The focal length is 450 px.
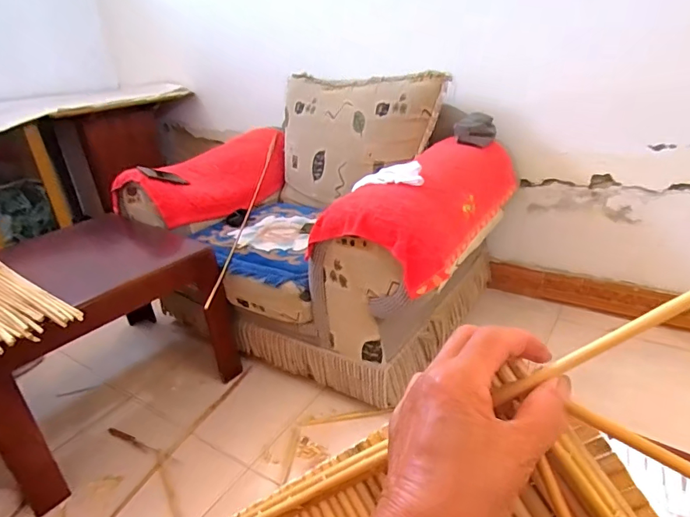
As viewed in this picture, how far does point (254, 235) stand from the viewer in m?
1.344

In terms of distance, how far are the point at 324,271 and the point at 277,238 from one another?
319mm

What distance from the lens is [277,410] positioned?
137.5 centimetres

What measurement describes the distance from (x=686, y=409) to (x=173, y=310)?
1.483m

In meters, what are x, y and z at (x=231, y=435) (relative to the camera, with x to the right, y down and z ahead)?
(-0.327, 0.512, 1.299)

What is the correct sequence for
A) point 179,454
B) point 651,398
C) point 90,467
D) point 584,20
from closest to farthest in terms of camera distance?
1. point 651,398
2. point 179,454
3. point 90,467
4. point 584,20

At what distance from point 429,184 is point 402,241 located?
216mm

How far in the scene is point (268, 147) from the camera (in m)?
1.634

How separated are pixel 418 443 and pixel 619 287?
143.8 cm

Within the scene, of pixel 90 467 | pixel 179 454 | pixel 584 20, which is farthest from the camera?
pixel 584 20

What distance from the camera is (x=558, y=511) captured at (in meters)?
0.233

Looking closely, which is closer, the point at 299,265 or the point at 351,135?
the point at 299,265

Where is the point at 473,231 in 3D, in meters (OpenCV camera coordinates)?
(0.319, -0.067, 1.119)

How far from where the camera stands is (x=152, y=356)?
4.968 ft

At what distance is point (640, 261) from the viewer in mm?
1338

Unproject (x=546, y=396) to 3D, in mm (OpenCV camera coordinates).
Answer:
(99, 68, 222)

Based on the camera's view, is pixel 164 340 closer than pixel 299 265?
No

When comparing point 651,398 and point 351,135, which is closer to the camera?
point 651,398

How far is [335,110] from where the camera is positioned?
1.458 m

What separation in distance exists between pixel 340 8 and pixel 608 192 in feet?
5.429

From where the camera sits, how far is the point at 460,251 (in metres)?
1.045

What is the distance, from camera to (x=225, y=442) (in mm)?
1288

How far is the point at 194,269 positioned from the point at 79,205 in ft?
4.126
